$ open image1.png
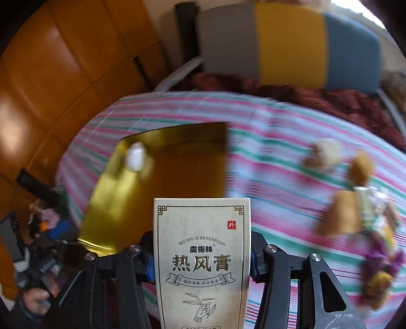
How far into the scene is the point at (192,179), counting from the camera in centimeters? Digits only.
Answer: 28.3
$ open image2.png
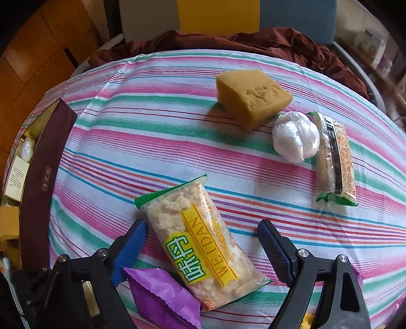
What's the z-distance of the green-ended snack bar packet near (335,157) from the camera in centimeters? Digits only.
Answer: 10.6
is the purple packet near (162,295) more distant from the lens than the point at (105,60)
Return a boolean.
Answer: false
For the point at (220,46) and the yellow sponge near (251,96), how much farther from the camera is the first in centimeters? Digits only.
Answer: 9.9
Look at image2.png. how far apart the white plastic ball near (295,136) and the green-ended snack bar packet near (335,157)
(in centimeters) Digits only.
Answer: 5.6
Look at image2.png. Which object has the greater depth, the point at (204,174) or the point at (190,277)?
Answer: point at (204,174)
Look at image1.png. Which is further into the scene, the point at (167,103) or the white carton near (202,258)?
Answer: point at (167,103)
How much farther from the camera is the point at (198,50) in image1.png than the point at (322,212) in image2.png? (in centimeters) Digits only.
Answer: 66.4
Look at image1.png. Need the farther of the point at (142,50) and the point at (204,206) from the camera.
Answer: point at (142,50)
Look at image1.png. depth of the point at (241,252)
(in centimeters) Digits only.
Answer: 7.2
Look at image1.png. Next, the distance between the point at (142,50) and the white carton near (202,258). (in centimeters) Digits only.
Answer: 135.1
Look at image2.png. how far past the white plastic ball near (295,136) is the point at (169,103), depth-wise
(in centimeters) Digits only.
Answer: 6.9
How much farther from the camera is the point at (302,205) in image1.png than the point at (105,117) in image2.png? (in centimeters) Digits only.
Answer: 2.7
